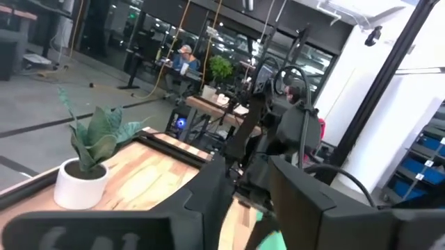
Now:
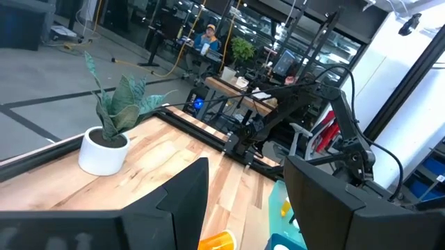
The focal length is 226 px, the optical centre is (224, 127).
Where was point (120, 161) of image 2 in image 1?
[100, 192]
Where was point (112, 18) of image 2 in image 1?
[89, 43]
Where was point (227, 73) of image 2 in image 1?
[207, 91]
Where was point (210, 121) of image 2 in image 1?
[194, 140]
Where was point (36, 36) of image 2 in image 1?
[7, 66]
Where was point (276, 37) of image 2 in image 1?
[253, 53]
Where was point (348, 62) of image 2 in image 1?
[323, 72]
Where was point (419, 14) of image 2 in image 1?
[380, 27]
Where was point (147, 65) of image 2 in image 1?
[126, 88]
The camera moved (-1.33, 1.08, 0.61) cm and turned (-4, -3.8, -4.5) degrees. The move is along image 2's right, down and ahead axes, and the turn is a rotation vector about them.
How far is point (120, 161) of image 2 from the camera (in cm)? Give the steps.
Same point in image 1: (100, 192)
Lens distortion: small
Corrected for the turn = (100, 192) rotated by (4, 3.8, 4.5) degrees = (117, 165)
Shift in y = 165 - 161 = 4 px, too small to triangulate
Depth ~ 52.8 cm
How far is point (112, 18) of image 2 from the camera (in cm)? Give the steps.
Same point in image 1: (89, 43)
Lens distortion: small
Corrected for the turn = (89, 43) rotated by (4, 3.8, 4.5) degrees = (112, 18)
Shift in x = 112 - 112 = 0 px, too small to triangulate
Depth ~ 460.2 cm
